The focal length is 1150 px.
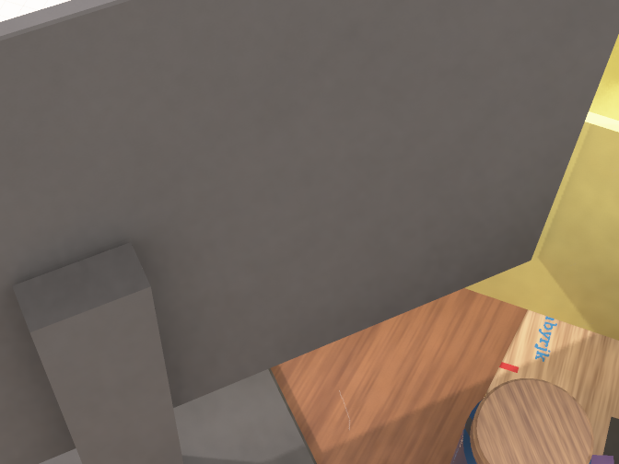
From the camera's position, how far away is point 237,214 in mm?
546

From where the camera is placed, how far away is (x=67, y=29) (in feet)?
1.303

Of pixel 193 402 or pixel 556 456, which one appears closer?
pixel 556 456

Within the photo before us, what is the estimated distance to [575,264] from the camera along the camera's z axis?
0.758 metres

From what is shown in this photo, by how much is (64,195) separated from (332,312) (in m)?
0.248

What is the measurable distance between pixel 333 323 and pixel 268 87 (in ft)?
0.834

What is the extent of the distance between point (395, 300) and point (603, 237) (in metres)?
0.138

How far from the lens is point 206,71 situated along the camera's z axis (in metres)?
0.449

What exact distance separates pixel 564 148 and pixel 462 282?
0.425 ft

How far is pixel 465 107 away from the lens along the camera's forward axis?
1.831 ft

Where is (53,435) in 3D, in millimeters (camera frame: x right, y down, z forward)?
(-144, 114, 653)

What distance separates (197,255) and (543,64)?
19.2 cm

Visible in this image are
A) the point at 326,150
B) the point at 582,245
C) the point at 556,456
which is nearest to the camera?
the point at 326,150

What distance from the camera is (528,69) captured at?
1.821ft

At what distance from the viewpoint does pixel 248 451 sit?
755 mm

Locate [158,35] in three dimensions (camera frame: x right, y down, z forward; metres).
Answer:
(-0.055, -0.071, 0.420)

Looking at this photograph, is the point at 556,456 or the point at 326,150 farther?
the point at 556,456

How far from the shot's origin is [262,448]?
0.756m

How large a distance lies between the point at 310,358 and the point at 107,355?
0.904 feet

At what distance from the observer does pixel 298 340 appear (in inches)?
27.41

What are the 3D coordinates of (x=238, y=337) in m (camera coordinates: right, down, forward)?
(-0.040, 0.060, 0.656)

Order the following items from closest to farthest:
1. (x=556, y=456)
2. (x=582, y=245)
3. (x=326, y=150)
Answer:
1. (x=326, y=150)
2. (x=556, y=456)
3. (x=582, y=245)

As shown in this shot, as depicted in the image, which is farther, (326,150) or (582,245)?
(582,245)
